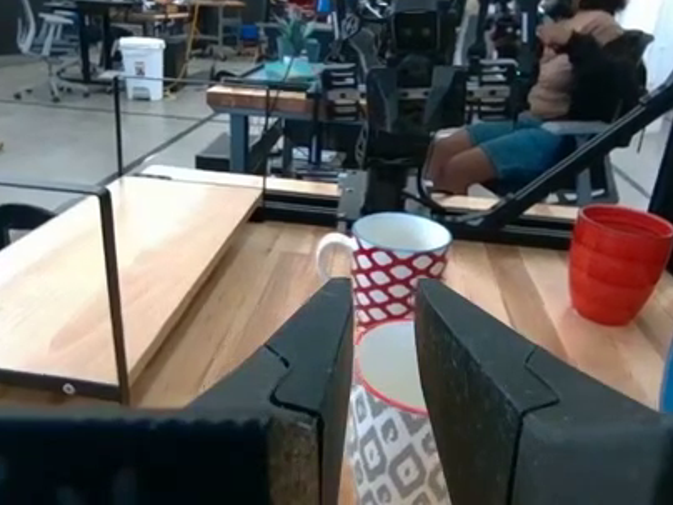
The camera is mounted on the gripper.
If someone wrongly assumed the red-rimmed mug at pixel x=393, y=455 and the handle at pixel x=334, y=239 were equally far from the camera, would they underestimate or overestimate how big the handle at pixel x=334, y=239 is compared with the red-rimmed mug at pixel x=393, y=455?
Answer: Underestimate
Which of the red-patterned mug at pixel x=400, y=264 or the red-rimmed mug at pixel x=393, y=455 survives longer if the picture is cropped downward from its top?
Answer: The red-rimmed mug
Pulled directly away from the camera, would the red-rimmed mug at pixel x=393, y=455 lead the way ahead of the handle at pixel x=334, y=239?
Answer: No
